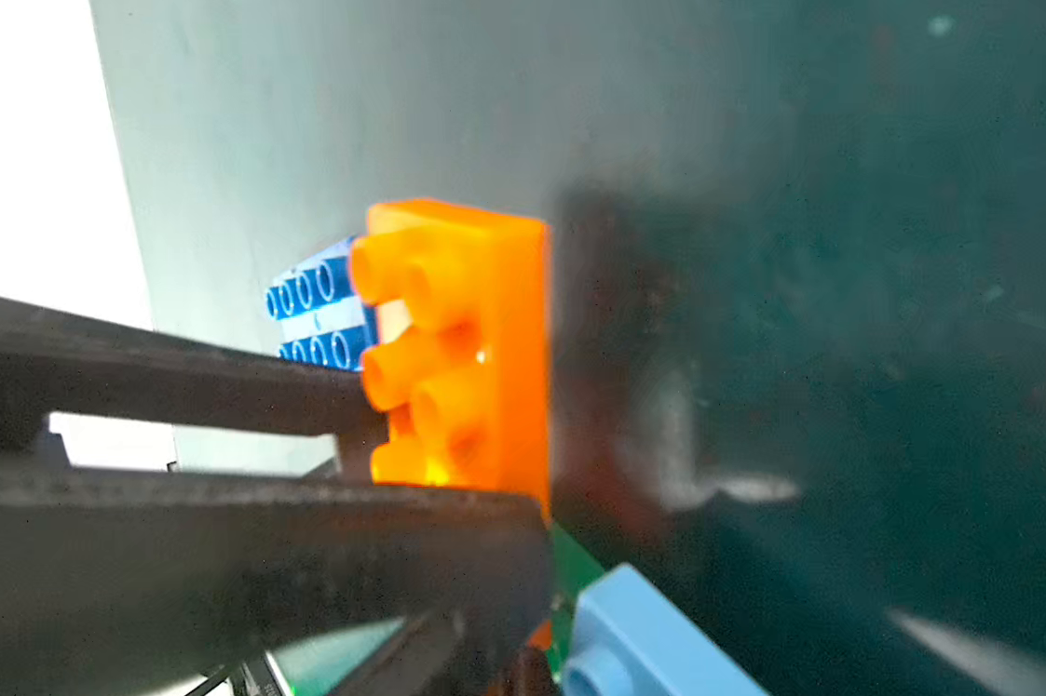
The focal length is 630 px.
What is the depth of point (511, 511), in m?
0.08
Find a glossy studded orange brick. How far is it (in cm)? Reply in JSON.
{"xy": [458, 377], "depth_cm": 9.0}
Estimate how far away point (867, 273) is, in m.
0.07
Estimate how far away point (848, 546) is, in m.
0.07
